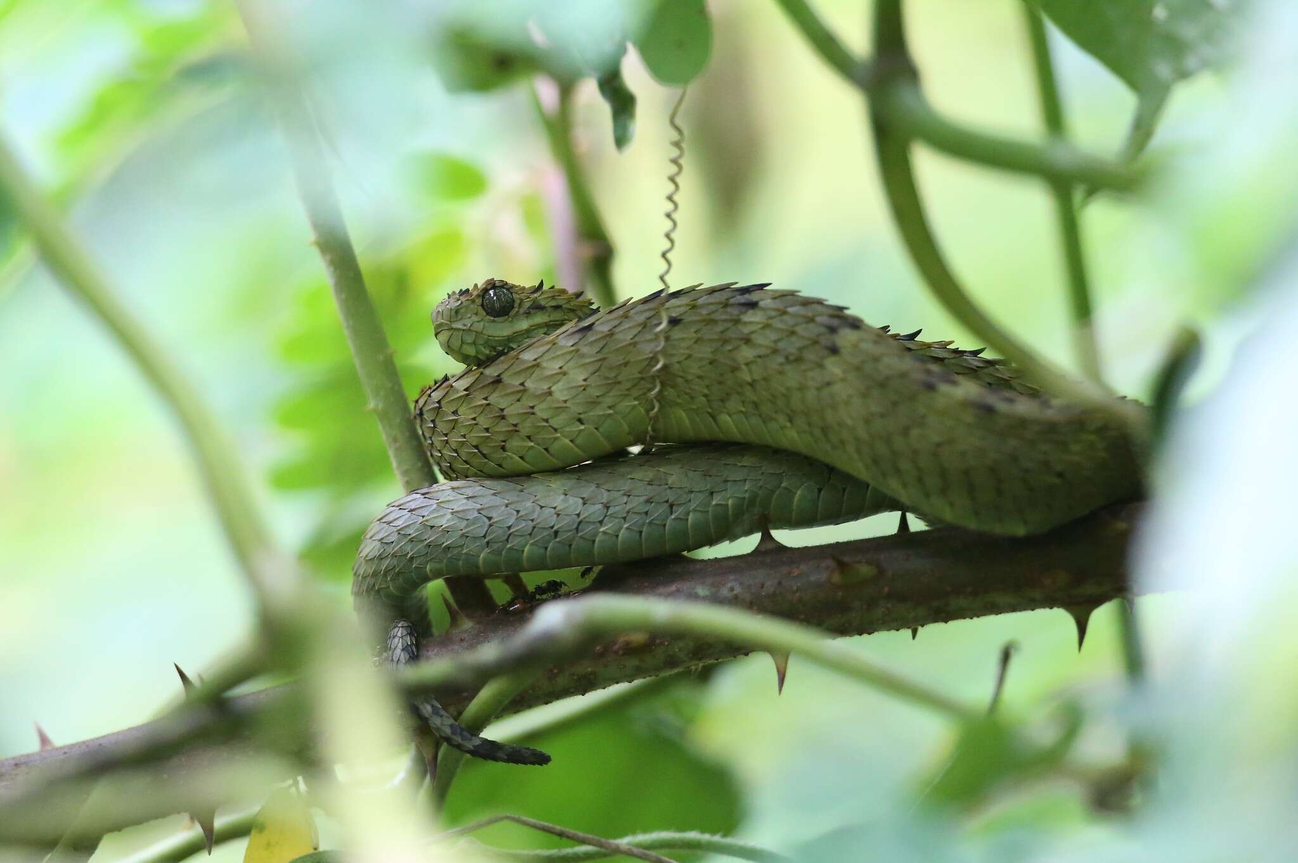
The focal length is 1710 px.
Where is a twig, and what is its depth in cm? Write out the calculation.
Pixel: (579, 196)
Endpoints: (556, 85), (608, 305)
Size in the image = sqrt((608 - 556)^2 + (305 - 85)^2) = 226 px
Physical size: about 5.6 cm
Depth = focal length * physical size / size in the image = 1710 * 5.6 / 226 = 42.4 cm
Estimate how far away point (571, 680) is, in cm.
32.0
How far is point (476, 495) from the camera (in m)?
0.337
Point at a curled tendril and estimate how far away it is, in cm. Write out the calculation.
Pixel: (667, 263)
Endpoints: (649, 450), (683, 87)
Size in the image = sqrt((683 - 649)^2 + (450 - 87)^2) = 365 px
Physical size: about 8.0 cm
Depth = focal length * physical size / size in the image = 1710 * 8.0 / 365 = 37.5 cm
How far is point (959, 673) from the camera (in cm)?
52.5
